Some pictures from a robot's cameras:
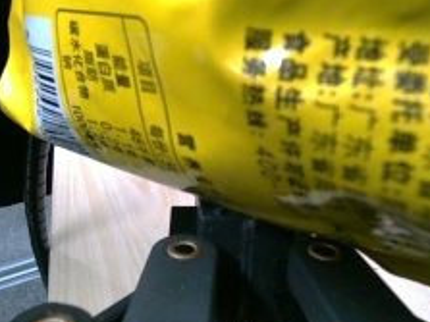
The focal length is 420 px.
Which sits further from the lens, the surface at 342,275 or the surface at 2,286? the surface at 2,286
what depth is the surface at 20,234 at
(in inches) approx. 50.5 inches
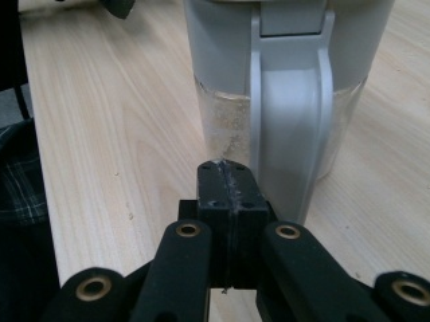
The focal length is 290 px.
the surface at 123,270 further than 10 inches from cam no
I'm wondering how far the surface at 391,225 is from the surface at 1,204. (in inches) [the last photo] approx. 12.8 inches
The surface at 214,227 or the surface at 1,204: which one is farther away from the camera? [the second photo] the surface at 1,204
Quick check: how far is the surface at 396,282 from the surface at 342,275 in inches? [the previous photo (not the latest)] approx. 6.1 inches
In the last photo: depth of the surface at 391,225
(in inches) approx. 5.9 inches
